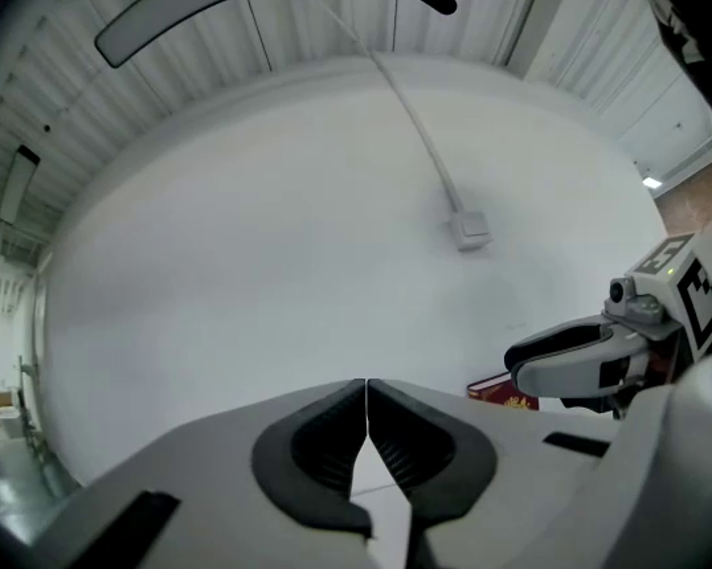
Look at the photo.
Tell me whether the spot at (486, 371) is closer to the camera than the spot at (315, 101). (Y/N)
Y
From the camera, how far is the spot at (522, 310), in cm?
40.8
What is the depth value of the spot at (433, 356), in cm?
40.5
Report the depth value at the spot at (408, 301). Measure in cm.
43.3
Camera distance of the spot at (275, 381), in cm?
41.6
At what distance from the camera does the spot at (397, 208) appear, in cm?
48.1
